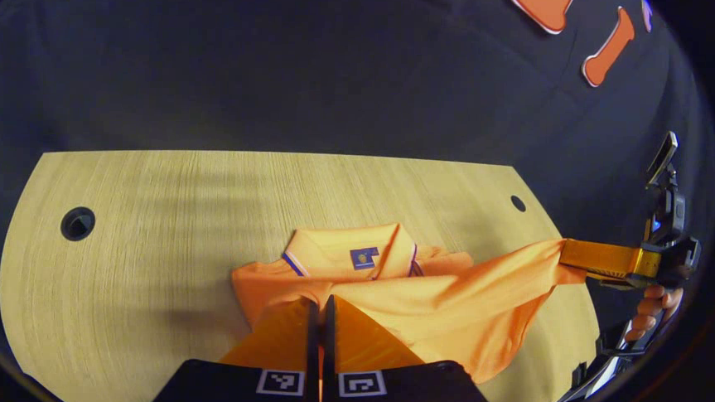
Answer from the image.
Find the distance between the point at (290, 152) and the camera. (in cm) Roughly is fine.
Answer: 40 cm.
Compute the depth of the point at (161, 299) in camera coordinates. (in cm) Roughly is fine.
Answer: 20 cm.
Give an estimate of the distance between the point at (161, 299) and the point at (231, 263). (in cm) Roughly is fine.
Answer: 10 cm.
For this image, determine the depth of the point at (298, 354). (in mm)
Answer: 84 mm.
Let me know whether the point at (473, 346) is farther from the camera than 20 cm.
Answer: Yes.
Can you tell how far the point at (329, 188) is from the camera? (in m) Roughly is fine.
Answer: 0.38 m.
